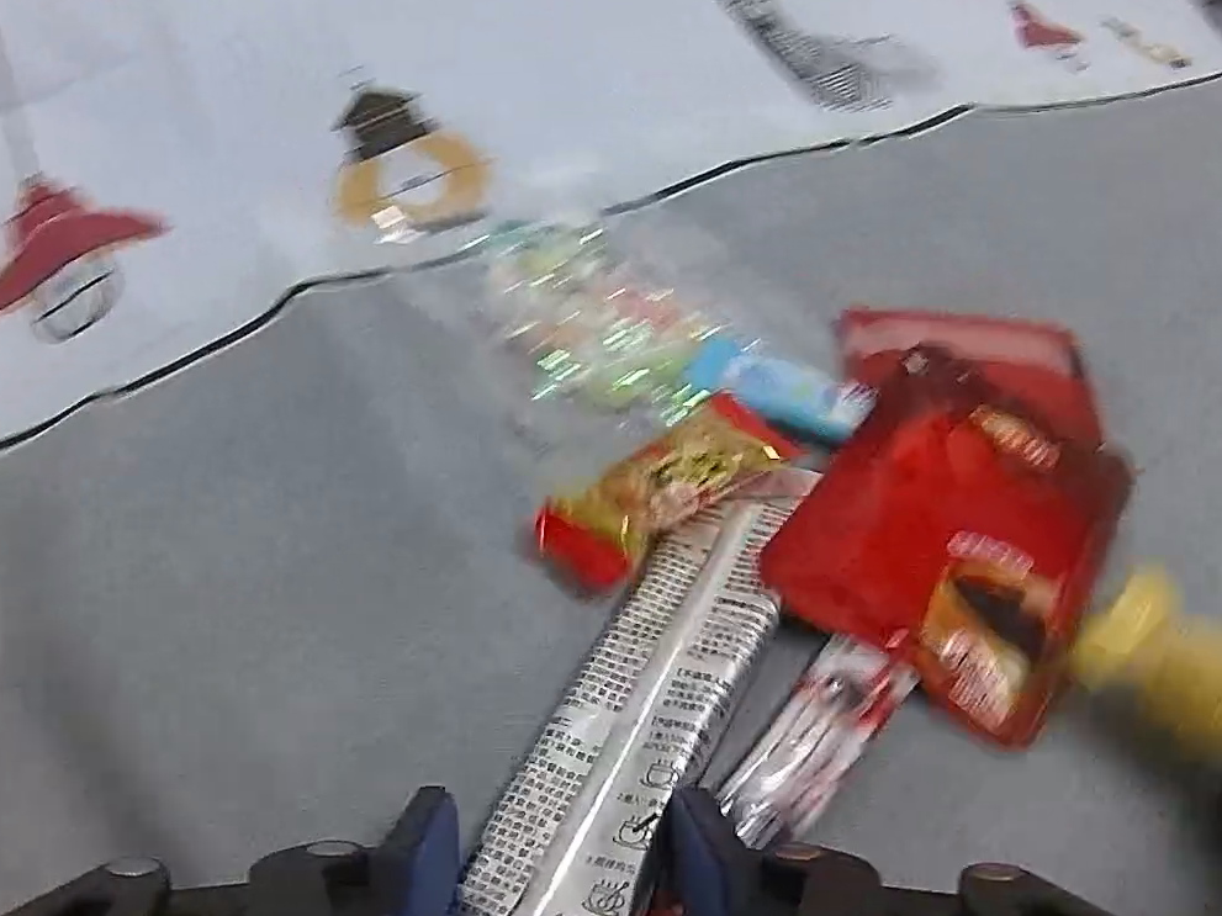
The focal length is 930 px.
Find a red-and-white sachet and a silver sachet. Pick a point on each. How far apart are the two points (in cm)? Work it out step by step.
Red-and-white sachet: pixel (823, 735), depth: about 18.5 cm
Silver sachet: pixel (644, 753), depth: about 16.6 cm
Gap across the image: about 3.9 cm
Depth gap = 18.5 - 16.6 = 1.9 cm
Total distance = sqrt(gap across the image^2 + depth gap^2) = sqrt(3.9^2 + 1.9^2) = 4.3 cm
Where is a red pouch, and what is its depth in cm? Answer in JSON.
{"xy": [958, 556], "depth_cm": 20.7}
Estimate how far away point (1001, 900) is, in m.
0.085
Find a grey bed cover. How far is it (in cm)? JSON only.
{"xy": [200, 630], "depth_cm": 20.4}
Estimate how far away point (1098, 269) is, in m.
0.320
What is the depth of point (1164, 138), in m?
0.436
